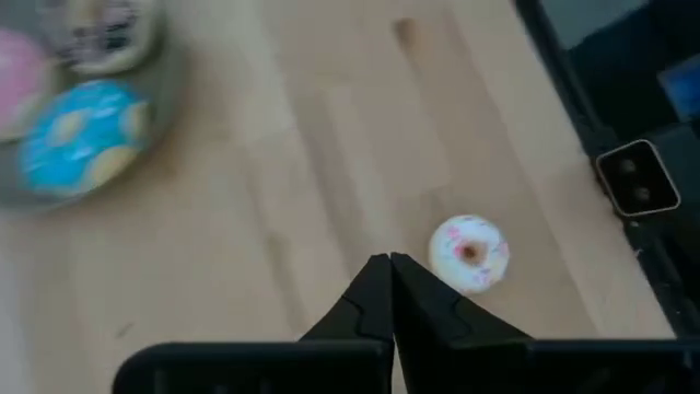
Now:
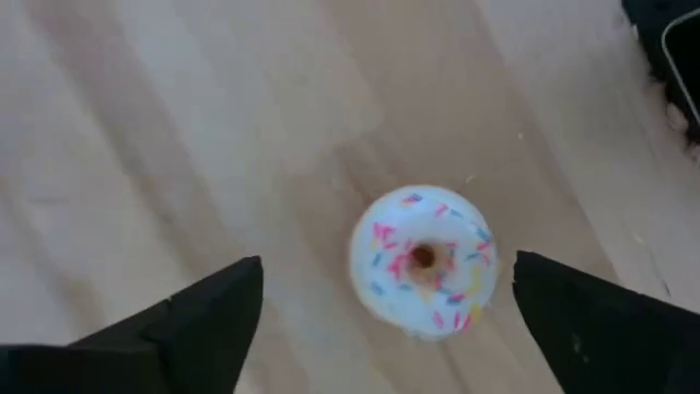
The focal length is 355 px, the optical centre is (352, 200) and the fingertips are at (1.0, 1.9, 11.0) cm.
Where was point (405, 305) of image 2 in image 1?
[459, 271]
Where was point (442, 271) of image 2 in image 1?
[479, 259]
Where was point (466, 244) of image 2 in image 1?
[493, 243]
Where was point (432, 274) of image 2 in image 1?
[474, 260]
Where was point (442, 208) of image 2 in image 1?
[482, 224]
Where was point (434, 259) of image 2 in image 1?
[475, 254]
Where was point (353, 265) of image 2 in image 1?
[433, 253]
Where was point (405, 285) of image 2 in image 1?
[461, 262]
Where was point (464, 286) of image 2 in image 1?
[490, 265]
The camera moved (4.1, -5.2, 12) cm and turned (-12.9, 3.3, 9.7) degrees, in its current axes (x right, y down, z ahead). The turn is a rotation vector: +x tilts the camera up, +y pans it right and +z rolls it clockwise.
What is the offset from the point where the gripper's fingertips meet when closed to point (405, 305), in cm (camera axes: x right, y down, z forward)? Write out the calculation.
Same point in image 1: (459, 271)
Lens distortion: small
Without the rotation = (459, 271) rotated by (12.9, -3.3, -9.7) degrees = (439, 173)
Disparity in y = 173 - 305 = -132 px
Pixels from centre = 173 - 200 = -27 px
Depth = (focal length * move down - pixels from centre * move ahead) / disparity = (355 * (-5.2) - (-27) * 12) / (-132) = (-1846 - (-324)) / (-132) = -1522 / (-132) = 11.5 cm
Right of the camera = (x - centre x) * depth / focal length = (405 - 352) * 11.5 / 355 = 1.7 cm
Down from the camera = (y - centre y) * depth / focal length = (305 - 200) * 11.5 / 355 = 3.4 cm
From the fingertips = (right, down, depth) - fingertips = (1.7, 3.4, 11.5) - (1.0, 1.9, 11.0) = (0.7, 1.5, 0.5) cm
Between the fingers? maybe
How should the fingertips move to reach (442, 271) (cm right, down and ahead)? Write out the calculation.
Same point in image 1: (479, 259)
Lens distortion: small
Without the rotation = (479, 259) rotated by (12.9, -3.3, -9.7) degrees = (457, 159)
Disparity in y = 159 - 271 = -112 px
Pixels from centre = 159 - 200 = -41 px
Depth = (focal length * move down - pixels from centre * move ahead) / disparity = (355 * (-5.2) - (-41) * 12) / (-112) = (-1846 - (-492)) / (-112) = -1354 / (-112) = 12.1 cm
Right of the camera = (x - centre x) * depth / focal length = (442 - 352) * 12.1 / 355 = 3.1 cm
Down from the camera = (y - centre y) * depth / focal length = (271 - 200) * 12.1 / 355 = 2.4 cm
From the fingertips = (right, down, depth) - fingertips = (3.1, 2.4, 12.1) - (1.0, 1.9, 11.0) = (2.1, 0.5, 1.1) cm
Between the fingers? maybe
